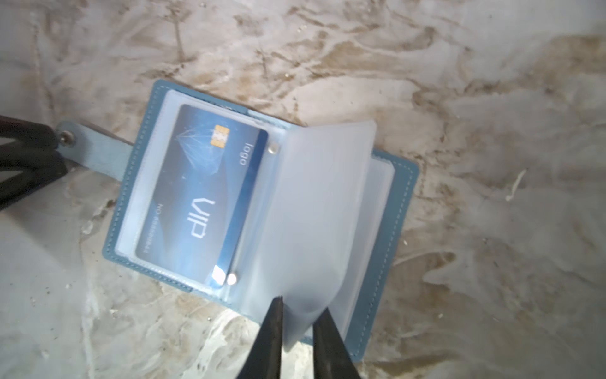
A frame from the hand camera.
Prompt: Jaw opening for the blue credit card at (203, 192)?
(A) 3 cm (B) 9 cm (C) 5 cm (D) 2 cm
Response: (C)

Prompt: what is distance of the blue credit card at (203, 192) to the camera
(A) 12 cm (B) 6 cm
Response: (A)

